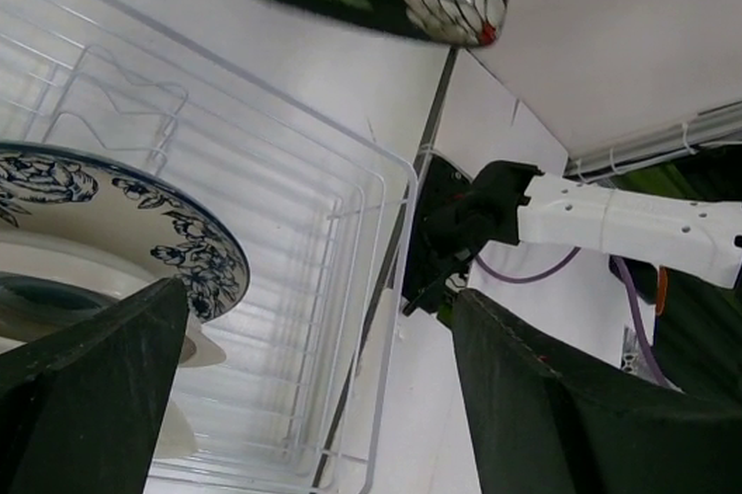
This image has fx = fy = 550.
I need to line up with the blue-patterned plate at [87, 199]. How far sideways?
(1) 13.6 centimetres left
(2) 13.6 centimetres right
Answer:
(1)
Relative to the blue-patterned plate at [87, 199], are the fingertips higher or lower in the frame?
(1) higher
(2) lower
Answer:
(2)
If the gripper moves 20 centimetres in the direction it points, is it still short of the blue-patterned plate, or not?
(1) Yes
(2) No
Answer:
(2)
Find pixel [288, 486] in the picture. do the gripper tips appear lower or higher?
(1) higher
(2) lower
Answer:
(1)
